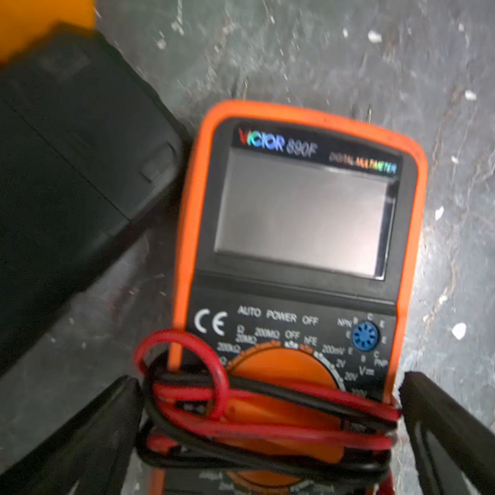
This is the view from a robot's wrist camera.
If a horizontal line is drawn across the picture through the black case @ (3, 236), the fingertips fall below it.
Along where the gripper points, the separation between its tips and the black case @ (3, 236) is 1.6 cm.
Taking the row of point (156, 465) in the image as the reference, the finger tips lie above it.
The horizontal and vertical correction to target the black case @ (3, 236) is 8.4 cm left and 4.9 cm up.
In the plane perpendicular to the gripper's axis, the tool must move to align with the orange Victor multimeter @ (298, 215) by 0.9 cm right and 5.4 cm up.
